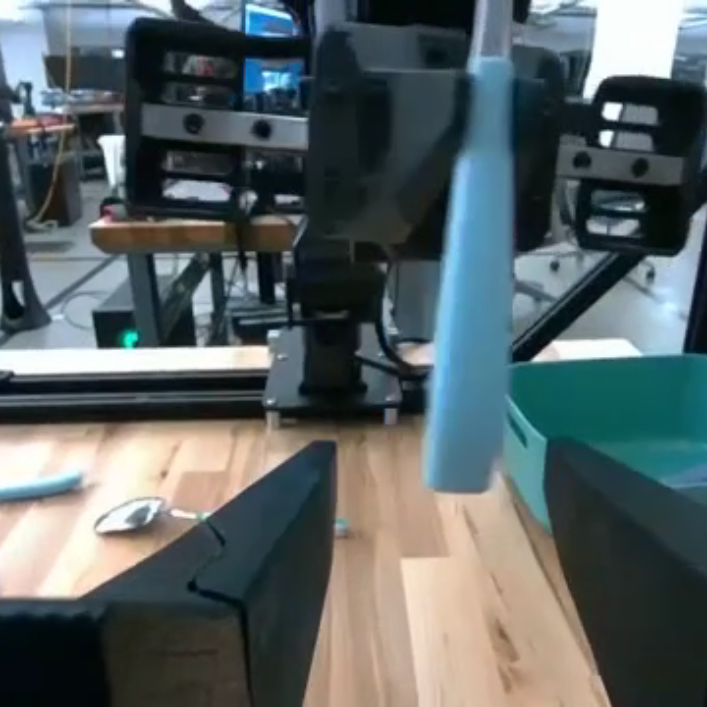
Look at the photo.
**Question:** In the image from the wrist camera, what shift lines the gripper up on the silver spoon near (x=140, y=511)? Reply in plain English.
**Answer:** 19.2 centimetres to the left and 20.4 centimetres down, then it's aligned.

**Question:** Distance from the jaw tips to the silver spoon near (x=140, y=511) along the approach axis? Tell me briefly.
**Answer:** Around 29.4 centimetres to go.

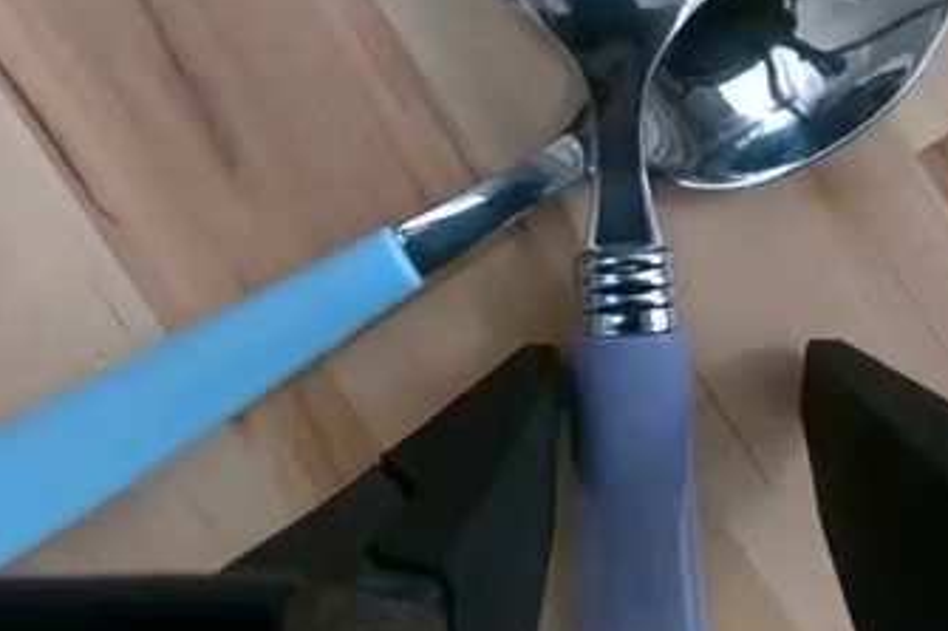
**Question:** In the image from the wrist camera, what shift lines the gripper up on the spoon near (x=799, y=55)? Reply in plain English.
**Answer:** 1.2 centimetres to the right and 3.7 centimetres up, then it's aligned.

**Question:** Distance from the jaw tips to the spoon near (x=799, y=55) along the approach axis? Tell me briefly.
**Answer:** Around 0.8 centimetres to go.

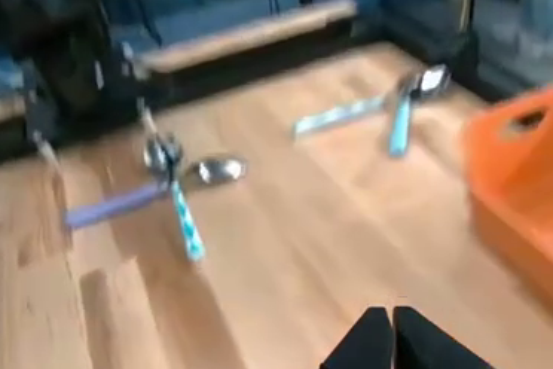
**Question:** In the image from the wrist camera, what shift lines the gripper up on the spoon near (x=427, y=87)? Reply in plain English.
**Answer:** 7.6 centimetres to the right and 3.3 centimetres up, then it's aligned.

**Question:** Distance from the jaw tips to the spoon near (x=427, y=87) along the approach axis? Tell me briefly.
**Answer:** Around 44.1 centimetres to go.

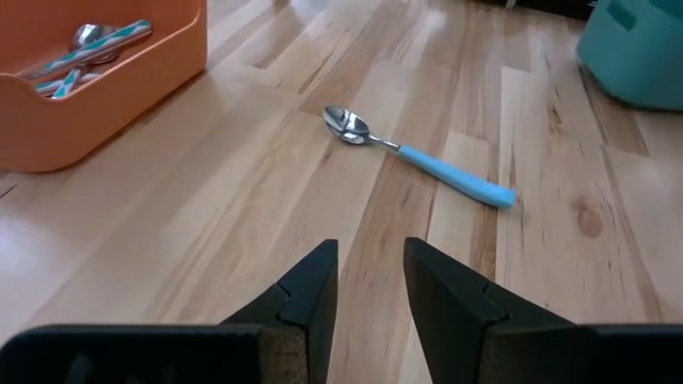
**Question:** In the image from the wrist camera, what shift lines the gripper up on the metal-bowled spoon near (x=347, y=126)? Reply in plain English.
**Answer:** 0.8 centimetres to the left and 1.3 centimetres up, then it's aligned.

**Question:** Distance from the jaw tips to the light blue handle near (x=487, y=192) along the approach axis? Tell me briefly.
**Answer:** Around 12.9 centimetres to go.

